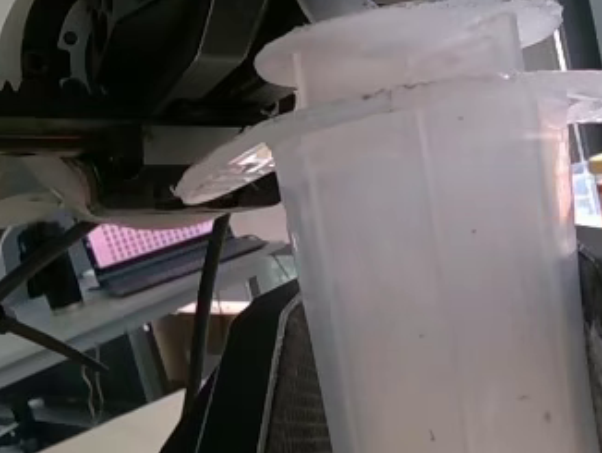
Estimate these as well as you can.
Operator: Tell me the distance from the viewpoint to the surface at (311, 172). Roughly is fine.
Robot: 8 cm
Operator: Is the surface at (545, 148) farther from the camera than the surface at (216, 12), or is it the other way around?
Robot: the surface at (216, 12)
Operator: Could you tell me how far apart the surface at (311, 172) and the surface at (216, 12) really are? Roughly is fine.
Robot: 3 cm
